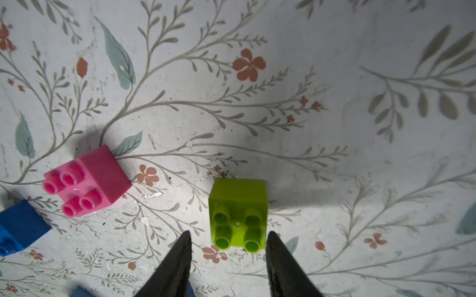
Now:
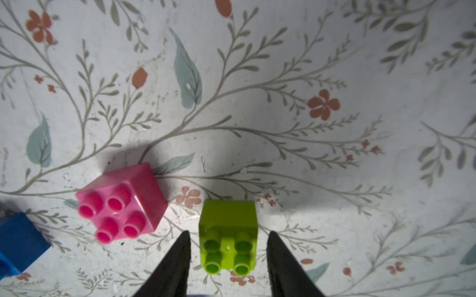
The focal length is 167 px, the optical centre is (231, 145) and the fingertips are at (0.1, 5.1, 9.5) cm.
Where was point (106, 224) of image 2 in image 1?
[71, 201]
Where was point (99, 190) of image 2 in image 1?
[58, 169]
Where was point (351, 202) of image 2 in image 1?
[305, 167]
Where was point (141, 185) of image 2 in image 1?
[93, 163]
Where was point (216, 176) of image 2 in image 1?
[166, 152]
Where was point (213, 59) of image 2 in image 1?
[136, 38]
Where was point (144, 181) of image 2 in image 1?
[97, 160]
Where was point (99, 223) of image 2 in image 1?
[66, 199]
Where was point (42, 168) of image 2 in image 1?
[30, 159]
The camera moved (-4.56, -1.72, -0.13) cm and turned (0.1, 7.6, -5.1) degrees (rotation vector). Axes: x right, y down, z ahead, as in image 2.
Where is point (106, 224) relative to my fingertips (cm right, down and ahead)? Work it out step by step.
Match in image 1: (71, 201)
Lens distortion: small
With the camera's turn undone = (71, 201) rotated by (-0.1, -7.6, 5.1) degrees = (16, 192)
Disparity in x = 16 − 106 = -90 px
Pixels from centre = 16 − 231 = -215 px
Depth = (focal length × move right − pixels from centre × move ahead) ÷ disparity = (167 × (-4.56) − (-215) × (-0.13)) ÷ (-90) = (-761.52 − 27.95) ÷ (-90) = -789.47 ÷ (-90) = 8.8 cm
Right of the camera ≈ -6.6 cm
Down from the camera ≈ 3.9 cm
From the fingertips = (right, down, depth) − fingertips = (-6.6, 3.9, 8.8) − (0.1, 5.1, 9.5) = (-6.7, -1.2, -0.7) cm
Between the fingers? no
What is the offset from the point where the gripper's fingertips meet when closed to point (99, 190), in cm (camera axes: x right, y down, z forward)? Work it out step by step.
Match in image 1: (58, 169)
Lens distortion: small
With the camera's turn undone = (58, 169) rotated by (-0.1, -7.6, 5.1) degrees = (3, 154)
Disparity in x = 3 − 99 = -96 px
Pixels from centre = 3 − 231 = -228 px
Depth = (focal length × move right − pixels from centre × move ahead) ÷ disparity = (167 × (-4.56) − (-228) × (-0.13)) ÷ (-96) = (-761.52 − 29.64) ÷ (-96) = -791.16 ÷ (-96) = 8.2 cm
Right of the camera = (x − centre x) × depth ÷ focal length = (99 − 231) × 8.2 ÷ 167 = -6.5 cm
Down from the camera = (y − centre y) × depth ÷ focal length = (190 − 145) × 8.2 ÷ 167 = 2.2 cm
From the fingertips = (right, down, depth) − fingertips = (-6.5, 2.2, 8.2) − (0.1, 5.1, 9.5) = (-6.6, -2.9, -1.3) cm
Between the fingers? no
